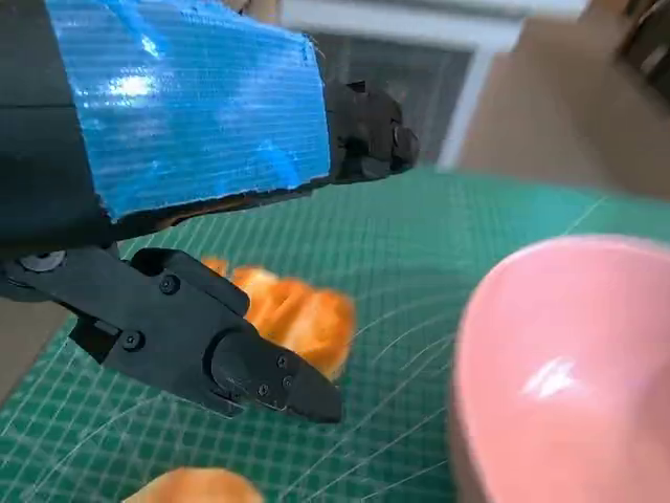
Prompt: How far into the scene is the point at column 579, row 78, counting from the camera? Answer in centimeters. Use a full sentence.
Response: Looking through the camera, the point at column 579, row 78 is about 220.9 centimeters away.

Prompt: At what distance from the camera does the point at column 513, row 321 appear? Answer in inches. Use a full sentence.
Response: The estimated depth of the point at column 513, row 321 from the camera is 8.2 inches.

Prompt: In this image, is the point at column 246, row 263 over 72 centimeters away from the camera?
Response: Nope

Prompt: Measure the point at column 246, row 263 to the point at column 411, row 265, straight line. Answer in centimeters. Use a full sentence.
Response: From the point at column 246, row 263 to the point at column 411, row 265 it is 12.4 centimeters.

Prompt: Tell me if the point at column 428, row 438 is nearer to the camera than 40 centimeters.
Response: Yep

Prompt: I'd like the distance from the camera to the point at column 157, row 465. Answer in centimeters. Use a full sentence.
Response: The estimated depth of the point at column 157, row 465 from the camera is 20.4 centimeters.

